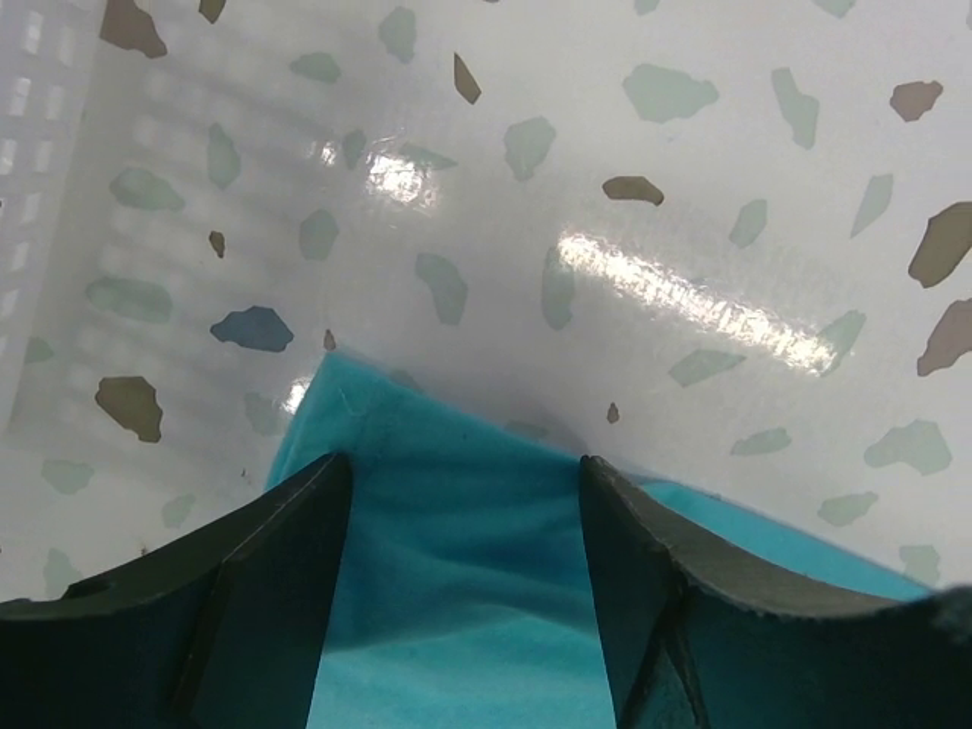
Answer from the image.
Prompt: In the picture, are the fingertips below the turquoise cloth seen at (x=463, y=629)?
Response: No.

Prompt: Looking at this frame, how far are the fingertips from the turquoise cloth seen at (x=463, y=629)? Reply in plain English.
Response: Distance from the fingertips to the turquoise cloth seen at (x=463, y=629): 4.6 cm.

